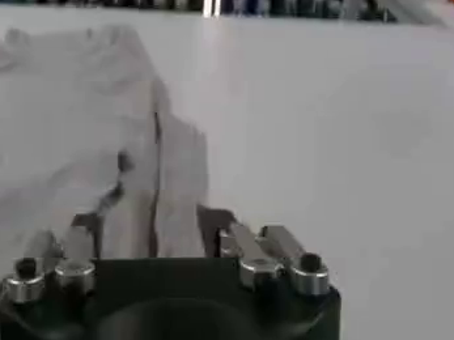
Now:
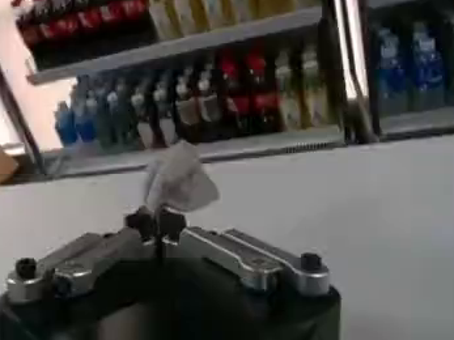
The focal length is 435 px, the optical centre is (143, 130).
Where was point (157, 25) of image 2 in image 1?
out of view
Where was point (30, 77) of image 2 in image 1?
out of view
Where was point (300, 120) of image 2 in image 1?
hidden
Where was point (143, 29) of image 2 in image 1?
out of view
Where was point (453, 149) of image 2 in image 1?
[245, 23]
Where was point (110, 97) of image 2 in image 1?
out of view
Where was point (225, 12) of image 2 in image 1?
out of view
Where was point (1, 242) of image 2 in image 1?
out of view
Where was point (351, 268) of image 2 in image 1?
[176, 57]
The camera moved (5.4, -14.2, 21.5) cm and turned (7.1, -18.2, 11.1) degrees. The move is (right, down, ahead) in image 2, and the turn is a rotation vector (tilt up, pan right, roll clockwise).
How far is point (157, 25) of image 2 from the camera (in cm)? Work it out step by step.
Same point in image 1: out of view, so can't triangulate
Depth ≈ 119.0 cm
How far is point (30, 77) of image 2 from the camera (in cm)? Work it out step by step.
Same point in image 1: out of view, so can't triangulate
Depth ≈ 139.8 cm
